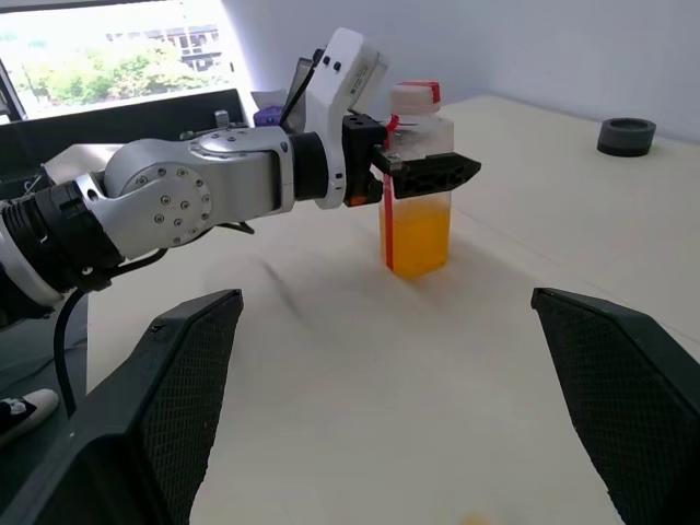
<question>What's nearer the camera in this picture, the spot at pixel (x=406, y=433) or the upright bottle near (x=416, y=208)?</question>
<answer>That's the spot at pixel (x=406, y=433).</answer>
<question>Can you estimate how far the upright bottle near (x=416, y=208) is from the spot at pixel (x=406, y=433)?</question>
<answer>Estimated: 17.7 centimetres.</answer>
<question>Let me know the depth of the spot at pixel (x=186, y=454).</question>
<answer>Depth: 6.9 centimetres.</answer>
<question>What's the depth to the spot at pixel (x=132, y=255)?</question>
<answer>It's roughly 26.6 centimetres from the lens.</answer>
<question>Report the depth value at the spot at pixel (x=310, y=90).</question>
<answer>Maybe 30.4 centimetres.</answer>
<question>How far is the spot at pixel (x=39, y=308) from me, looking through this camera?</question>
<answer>Looks like 26.3 centimetres.</answer>
